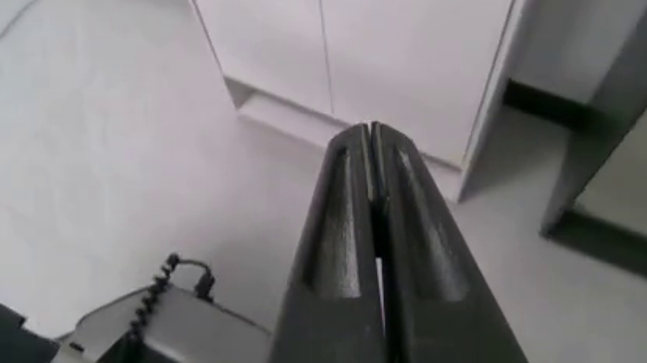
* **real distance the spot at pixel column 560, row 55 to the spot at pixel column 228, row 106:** 794 millimetres
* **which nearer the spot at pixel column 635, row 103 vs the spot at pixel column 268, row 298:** the spot at pixel column 635, row 103
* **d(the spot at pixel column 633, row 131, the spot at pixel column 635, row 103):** 42 millimetres
